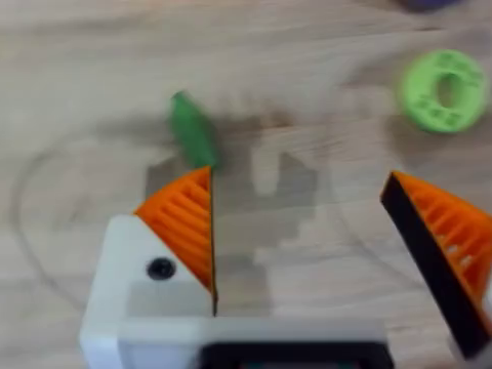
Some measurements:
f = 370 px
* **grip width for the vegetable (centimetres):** 4
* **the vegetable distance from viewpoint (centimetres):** 41
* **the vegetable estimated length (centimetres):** 9
